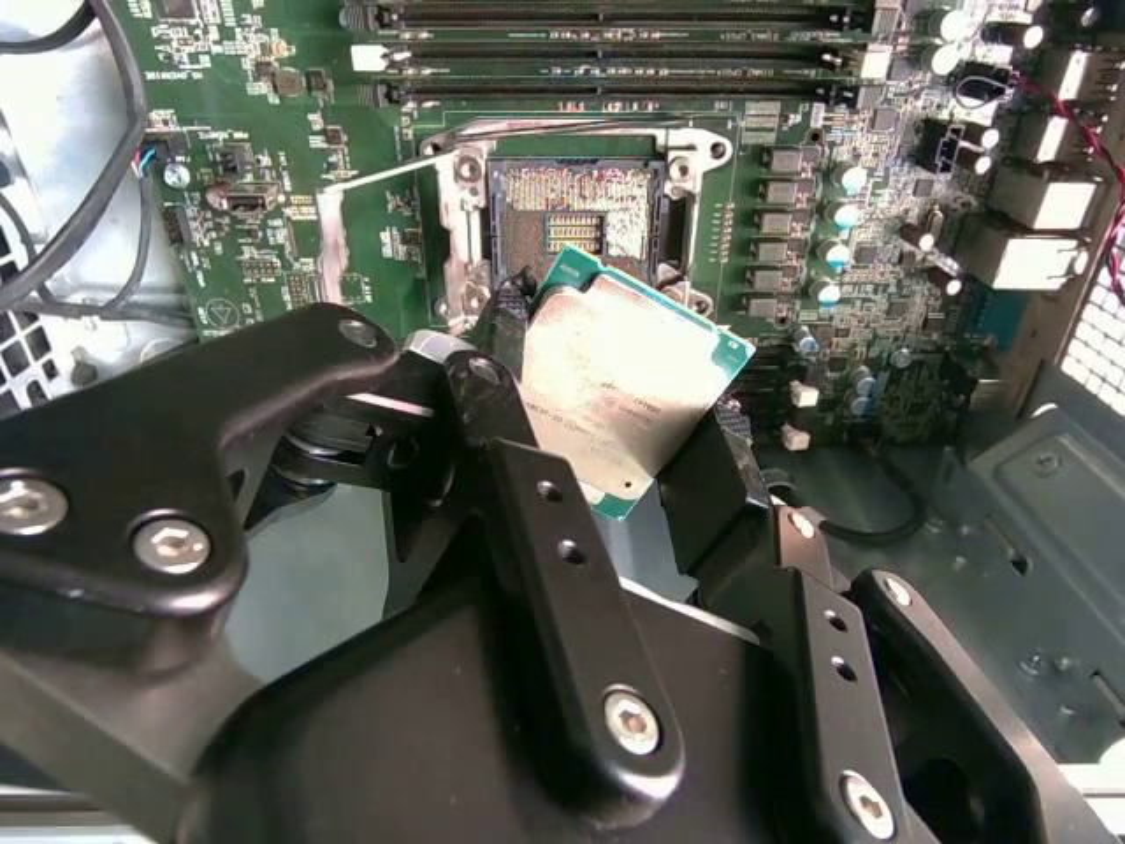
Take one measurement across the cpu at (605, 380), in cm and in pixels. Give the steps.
Real size ≈ 4.0 cm
Endpoints: (527, 328), (686, 435)
Apparent size = √((686 − 527)² + (435 − 328)²) = 192 px
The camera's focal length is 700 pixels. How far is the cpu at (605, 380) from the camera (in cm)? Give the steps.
Depth = focal length × real size / apparent size = 700 × 4.0 / 192 = 14.6 cm
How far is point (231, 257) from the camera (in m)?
0.249
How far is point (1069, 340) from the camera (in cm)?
22.8
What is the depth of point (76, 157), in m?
0.242
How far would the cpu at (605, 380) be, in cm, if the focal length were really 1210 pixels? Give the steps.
Depth = focal length × real size / apparent size = 1210 × 4.0 / 192 = 25.2 cm
